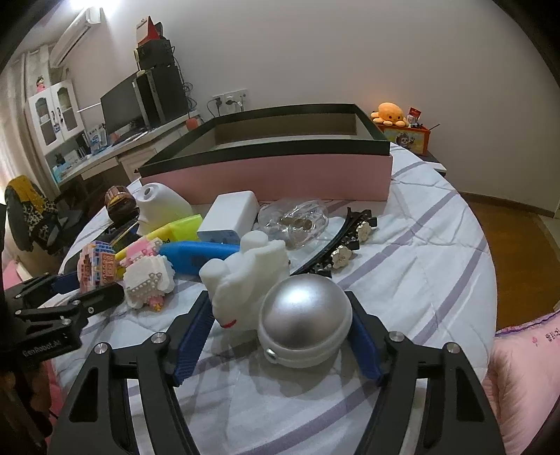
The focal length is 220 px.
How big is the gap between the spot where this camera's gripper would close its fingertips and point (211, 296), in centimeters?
4.7

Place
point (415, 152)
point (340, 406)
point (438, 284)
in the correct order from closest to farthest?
point (340, 406)
point (438, 284)
point (415, 152)

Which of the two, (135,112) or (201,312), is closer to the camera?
(201,312)

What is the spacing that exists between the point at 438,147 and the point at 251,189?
1.481 metres

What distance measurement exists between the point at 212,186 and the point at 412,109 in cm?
133.7

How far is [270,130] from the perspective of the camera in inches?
14.26

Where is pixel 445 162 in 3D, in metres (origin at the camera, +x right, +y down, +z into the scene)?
(1.164, -0.535, 1.071)

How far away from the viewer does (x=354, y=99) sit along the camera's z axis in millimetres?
997

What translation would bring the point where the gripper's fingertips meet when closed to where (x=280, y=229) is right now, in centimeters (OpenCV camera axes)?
(0.3, -4.4, 2.9)

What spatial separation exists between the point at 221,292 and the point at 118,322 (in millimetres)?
110

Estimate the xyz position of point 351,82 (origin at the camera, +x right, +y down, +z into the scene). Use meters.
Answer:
(0.428, -0.893, 0.927)

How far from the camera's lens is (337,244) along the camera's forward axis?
13.9 centimetres

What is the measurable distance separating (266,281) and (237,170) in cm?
13.0

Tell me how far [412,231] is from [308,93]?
1226 millimetres

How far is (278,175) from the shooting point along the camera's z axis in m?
0.188

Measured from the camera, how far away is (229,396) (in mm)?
84

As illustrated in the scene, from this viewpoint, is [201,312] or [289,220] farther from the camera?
[289,220]

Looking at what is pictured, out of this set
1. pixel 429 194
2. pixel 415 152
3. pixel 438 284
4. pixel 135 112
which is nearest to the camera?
pixel 438 284

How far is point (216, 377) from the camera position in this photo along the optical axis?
9.3 centimetres

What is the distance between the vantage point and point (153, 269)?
13.1cm

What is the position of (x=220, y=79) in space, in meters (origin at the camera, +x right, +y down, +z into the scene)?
(-0.342, -0.995, 1.035)

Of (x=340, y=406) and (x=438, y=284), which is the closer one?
(x=340, y=406)

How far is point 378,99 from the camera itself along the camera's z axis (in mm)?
957

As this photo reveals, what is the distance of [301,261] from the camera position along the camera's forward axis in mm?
145

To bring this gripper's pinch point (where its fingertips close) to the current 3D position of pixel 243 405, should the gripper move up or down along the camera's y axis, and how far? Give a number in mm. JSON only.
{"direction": "down", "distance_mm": 43}

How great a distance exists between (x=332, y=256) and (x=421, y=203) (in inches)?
4.67

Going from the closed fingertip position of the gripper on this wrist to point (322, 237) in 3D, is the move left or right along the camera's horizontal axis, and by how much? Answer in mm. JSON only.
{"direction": "right", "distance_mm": 33}
